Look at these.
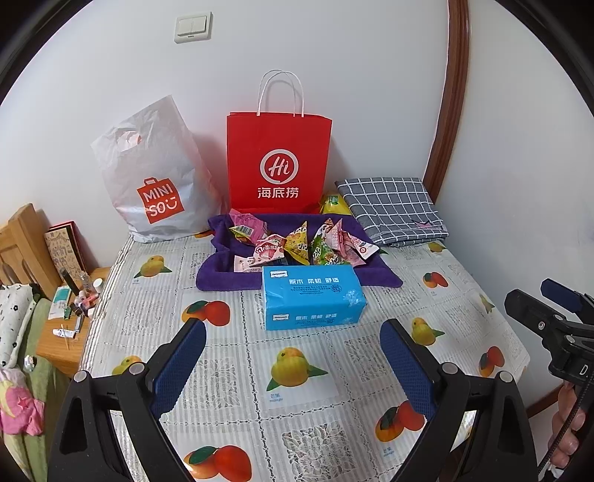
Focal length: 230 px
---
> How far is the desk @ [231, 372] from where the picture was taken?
Looking through the camera, the desk @ [231, 372] is about 11.0 inches away.
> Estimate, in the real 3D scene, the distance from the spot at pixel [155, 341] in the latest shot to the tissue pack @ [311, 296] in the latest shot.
The segment joining the spot at pixel [155, 341] in the latest shot and the tissue pack @ [311, 296] in the latest shot has a length of 10.1 inches.
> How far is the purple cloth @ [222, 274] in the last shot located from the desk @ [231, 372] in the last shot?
The purple cloth @ [222, 274] in the last shot and the desk @ [231, 372] in the last shot sit about 6.5 inches from each other.
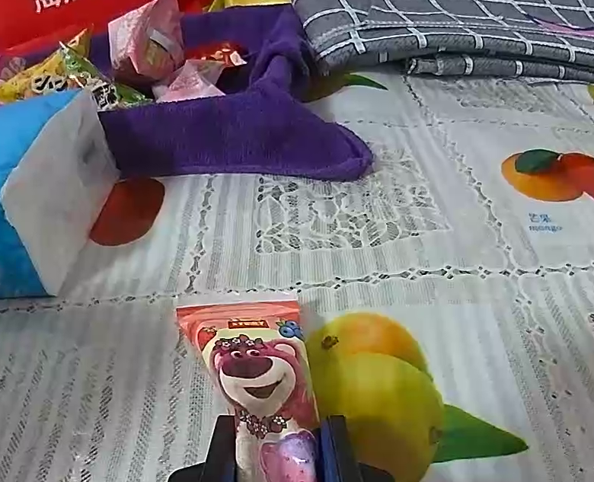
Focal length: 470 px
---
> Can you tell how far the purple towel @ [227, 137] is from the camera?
Measured from the camera, the purple towel @ [227, 137] is 8.6 inches away.
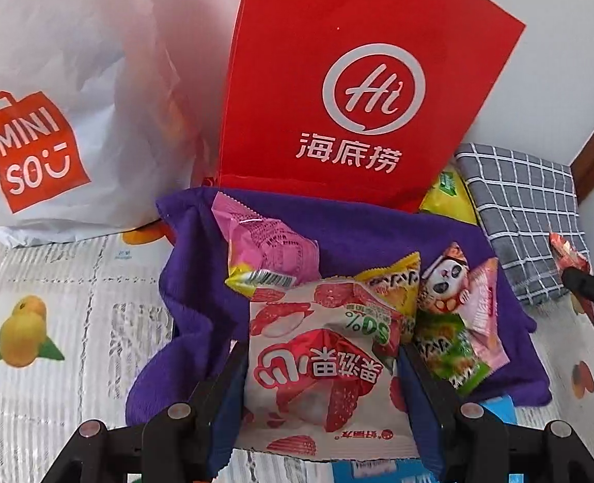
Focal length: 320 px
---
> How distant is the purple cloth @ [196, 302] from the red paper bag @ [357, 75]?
The segment joining the red paper bag @ [357, 75] and the purple cloth @ [196, 302] has a length of 8.1 inches.
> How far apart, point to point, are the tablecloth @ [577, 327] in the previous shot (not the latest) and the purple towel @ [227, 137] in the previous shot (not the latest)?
Straight-line distance, the tablecloth @ [577, 327] in the previous shot (not the latest) to the purple towel @ [227, 137] in the previous shot (not the latest): 6.7 inches.
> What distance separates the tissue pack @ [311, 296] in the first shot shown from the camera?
The camera is separated from the tissue pack @ [311, 296] in the first shot shown by 12.9 inches.
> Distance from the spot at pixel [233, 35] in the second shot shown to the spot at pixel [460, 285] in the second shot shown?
The distance separating the spot at pixel [460, 285] in the second shot shown and the spot at pixel [233, 35] in the second shot shown is roughly 11.8 inches.
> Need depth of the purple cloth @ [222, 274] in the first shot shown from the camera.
The distance from the camera to the purple cloth @ [222, 274] in the first shot shown is 14.8 inches.
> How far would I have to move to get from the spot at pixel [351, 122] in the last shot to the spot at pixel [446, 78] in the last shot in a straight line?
The Euclidean distance from the spot at pixel [351, 122] in the last shot to the spot at pixel [446, 78] in the last shot measures 3.6 inches.
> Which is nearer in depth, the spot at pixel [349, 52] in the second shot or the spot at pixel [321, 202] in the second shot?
Depth-wise, of the spot at pixel [349, 52] in the second shot and the spot at pixel [321, 202] in the second shot, the nearer is the spot at pixel [321, 202] in the second shot.
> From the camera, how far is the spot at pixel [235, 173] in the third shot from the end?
The image puts the spot at pixel [235, 173] in the third shot from the end at a depth of 18.4 inches.
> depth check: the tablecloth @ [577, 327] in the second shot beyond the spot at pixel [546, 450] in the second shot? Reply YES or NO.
YES
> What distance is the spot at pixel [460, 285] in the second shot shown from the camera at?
The distance from the camera to the spot at pixel [460, 285] in the second shot shown is 6.4 inches.
